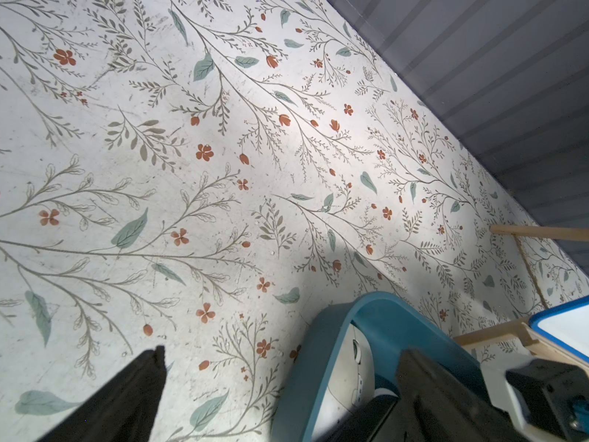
The point at (137, 240) and the pale mouse at (346, 367) sit about 192 mm from each other.
When the point at (182, 270) and the point at (327, 160) are compared by distance to the camera, the closer is the point at (182, 270).
Along the camera's viewing axis, the point at (366, 379) is 213 mm out.
In the real scene, the point at (366, 379) and the point at (361, 190) are separated by 195 mm, point to point.
Out of the pale mouse at (346, 367) and the point at (219, 114), the one further from the camera is the point at (219, 114).
Comparing the point at (137, 240) with the point at (361, 190), the object at greater depth is the point at (361, 190).
Between the point at (182, 270) and the point at (327, 160), the distance is 200 mm.
A straight line from the point at (219, 114) to the point at (131, 302) would be 179 mm long.
